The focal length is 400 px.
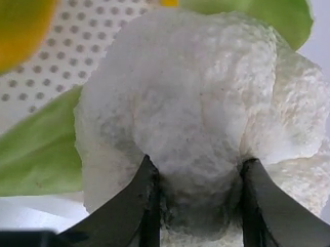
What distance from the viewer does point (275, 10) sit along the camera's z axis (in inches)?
5.45

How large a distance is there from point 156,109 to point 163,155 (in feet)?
0.048

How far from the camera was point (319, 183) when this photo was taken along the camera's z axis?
0.490ft

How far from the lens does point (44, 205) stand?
25.4 cm

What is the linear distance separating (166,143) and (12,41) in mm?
185

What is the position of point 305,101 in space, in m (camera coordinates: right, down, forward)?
(0.048, -0.008, 0.133)

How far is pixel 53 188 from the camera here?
6.69 inches

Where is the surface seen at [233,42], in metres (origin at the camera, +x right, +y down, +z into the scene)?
(0.022, -0.026, 0.125)

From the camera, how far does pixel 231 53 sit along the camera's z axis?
0.124 meters

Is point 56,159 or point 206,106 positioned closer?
point 206,106

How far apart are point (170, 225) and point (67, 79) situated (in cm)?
22.2

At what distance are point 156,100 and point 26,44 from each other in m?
0.183

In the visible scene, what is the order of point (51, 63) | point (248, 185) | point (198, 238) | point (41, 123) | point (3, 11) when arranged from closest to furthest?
point (248, 185) < point (198, 238) < point (41, 123) < point (3, 11) < point (51, 63)

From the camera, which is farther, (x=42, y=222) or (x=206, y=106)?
(x=42, y=222)

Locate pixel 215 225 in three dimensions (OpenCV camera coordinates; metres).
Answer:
(0.016, 0.033, 0.129)

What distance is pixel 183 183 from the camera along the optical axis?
4.86 inches

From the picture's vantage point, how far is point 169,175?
12.5 centimetres

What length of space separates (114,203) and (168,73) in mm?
48

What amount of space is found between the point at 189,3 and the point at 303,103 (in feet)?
0.178

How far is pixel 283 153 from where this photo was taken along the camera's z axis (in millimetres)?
133

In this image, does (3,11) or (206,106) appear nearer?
(206,106)

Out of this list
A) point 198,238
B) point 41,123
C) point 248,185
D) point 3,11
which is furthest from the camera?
point 3,11

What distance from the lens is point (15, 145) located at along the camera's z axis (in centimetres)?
16.2
